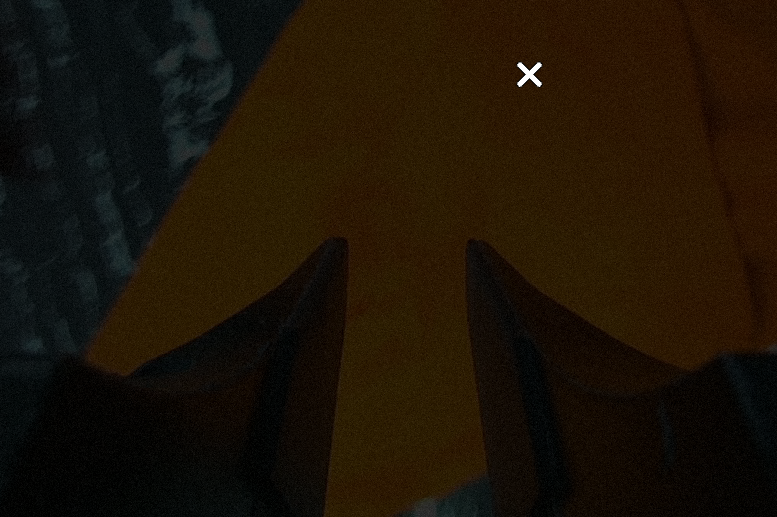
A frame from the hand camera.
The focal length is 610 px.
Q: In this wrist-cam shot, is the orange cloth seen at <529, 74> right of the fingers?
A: Yes
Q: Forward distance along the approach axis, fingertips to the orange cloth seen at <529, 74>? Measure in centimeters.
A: 10
